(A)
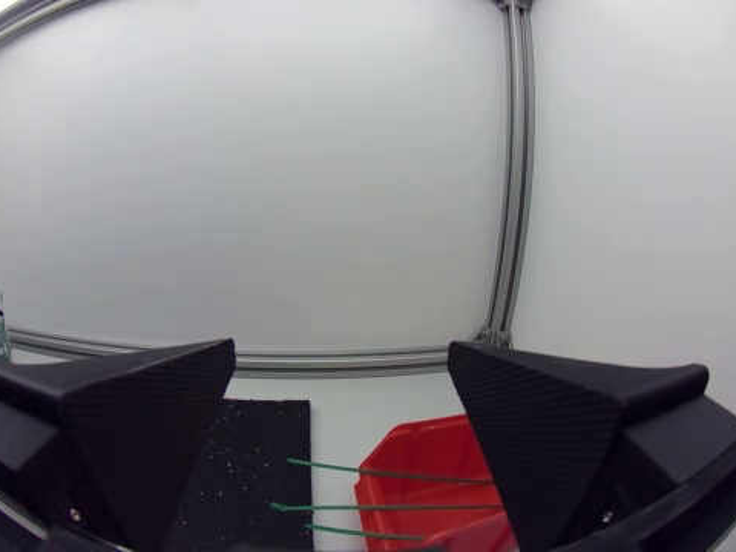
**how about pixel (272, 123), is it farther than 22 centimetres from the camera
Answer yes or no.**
Yes.

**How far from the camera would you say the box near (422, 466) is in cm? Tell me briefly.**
The box near (422, 466) sits about 36.4 centimetres away.

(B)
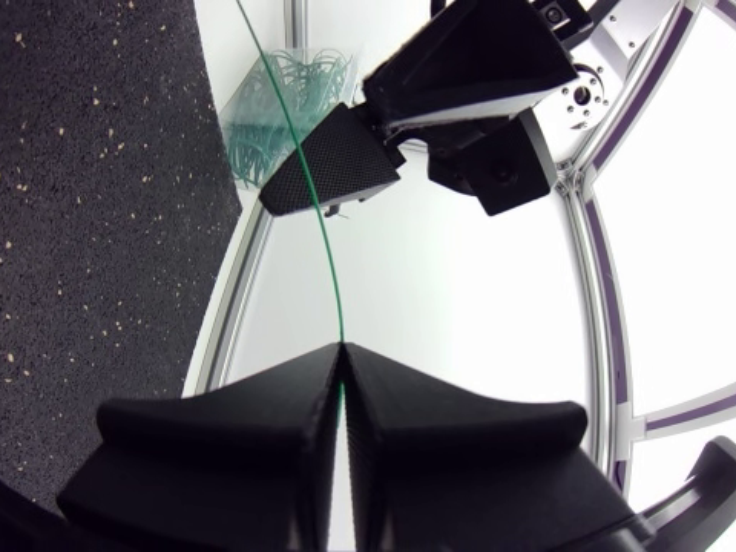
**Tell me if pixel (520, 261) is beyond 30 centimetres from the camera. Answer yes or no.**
Yes.

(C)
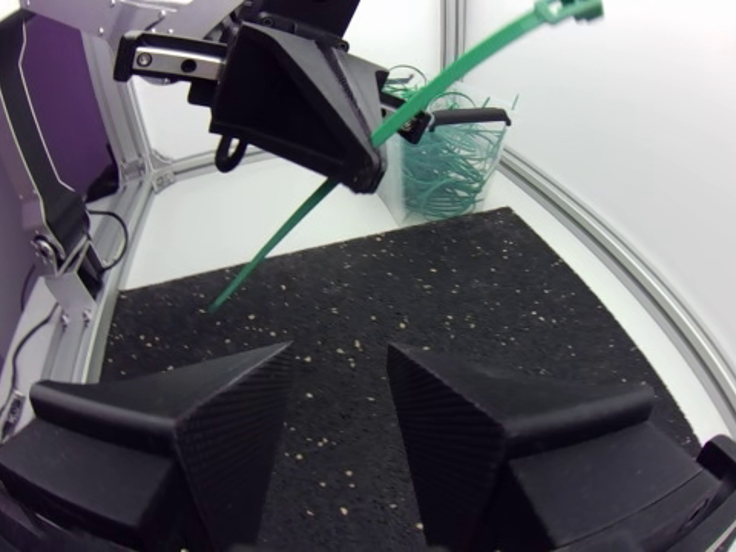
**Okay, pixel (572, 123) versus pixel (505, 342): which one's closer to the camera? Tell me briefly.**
Pixel (505, 342) is closer to the camera.

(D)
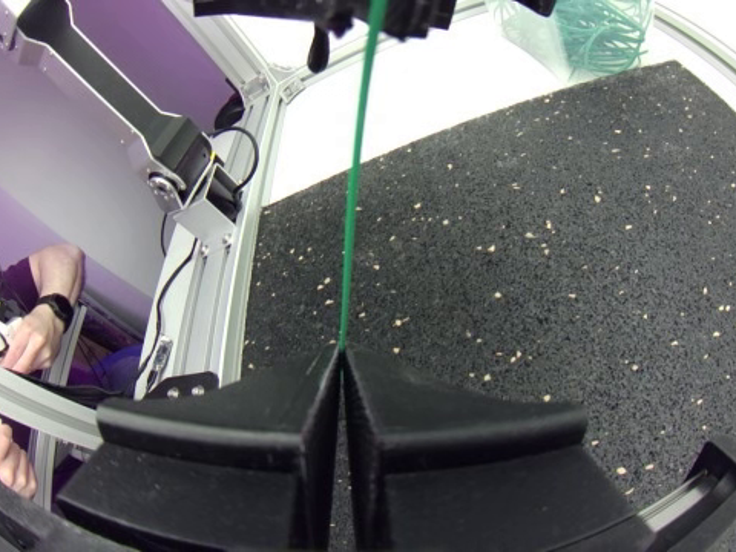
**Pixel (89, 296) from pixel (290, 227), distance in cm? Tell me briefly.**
approx 139.8 centimetres

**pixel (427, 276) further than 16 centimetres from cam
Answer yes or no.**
Yes.

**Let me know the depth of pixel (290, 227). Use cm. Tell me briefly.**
37.8 centimetres or so.

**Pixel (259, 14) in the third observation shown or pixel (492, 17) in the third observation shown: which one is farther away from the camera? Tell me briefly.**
I'd go with pixel (492, 17) in the third observation shown.

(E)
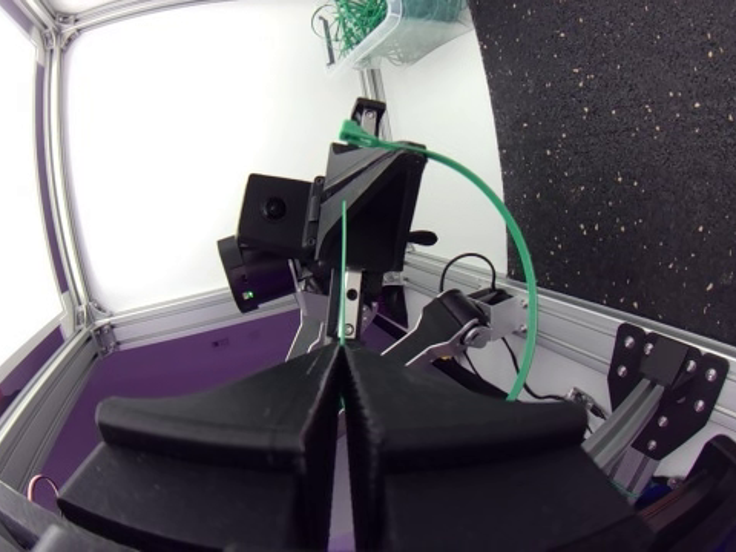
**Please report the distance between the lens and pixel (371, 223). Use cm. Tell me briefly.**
The depth is 18.0 centimetres.

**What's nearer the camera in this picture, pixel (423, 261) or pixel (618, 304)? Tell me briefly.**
Should be pixel (618, 304).

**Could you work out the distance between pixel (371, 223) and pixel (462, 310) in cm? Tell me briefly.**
I'd say 31.1 centimetres.

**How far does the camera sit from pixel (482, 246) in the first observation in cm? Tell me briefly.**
Approximately 63.7 centimetres.

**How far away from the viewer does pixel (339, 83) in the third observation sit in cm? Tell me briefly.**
That's 11.0 centimetres.

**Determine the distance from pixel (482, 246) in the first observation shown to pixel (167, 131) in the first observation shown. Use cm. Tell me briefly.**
Best guess: 60.7 centimetres.

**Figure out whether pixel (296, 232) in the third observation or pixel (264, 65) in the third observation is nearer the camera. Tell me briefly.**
Pixel (264, 65) in the third observation is the nearer one.

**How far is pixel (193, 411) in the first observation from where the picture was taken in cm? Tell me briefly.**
Somewhere near 8.0 centimetres.

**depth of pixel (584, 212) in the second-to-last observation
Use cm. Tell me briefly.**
23.1 centimetres or so.

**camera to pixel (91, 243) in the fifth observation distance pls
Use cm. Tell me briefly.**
I'd estimate 58.1 centimetres.

